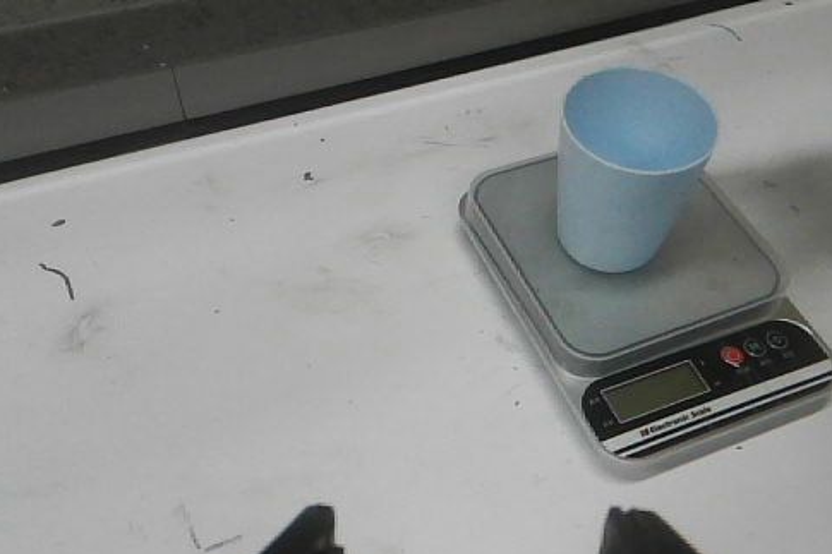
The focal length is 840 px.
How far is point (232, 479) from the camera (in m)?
0.410
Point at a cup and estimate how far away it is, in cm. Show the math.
Location: (639, 129)
Edge pixels: (623, 272), (645, 69)
Apparent span = √((645 − 623)² + (272 − 69)²) = 204 px
Real span ≈ 10.1 cm
Depth = focal length × real span ÷ apparent span = 840 × 10.1 ÷ 204 = 41.6 cm
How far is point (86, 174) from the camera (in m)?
0.520
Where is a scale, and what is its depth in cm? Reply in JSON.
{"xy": [683, 355], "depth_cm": 44.3}
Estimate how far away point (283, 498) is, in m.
0.406
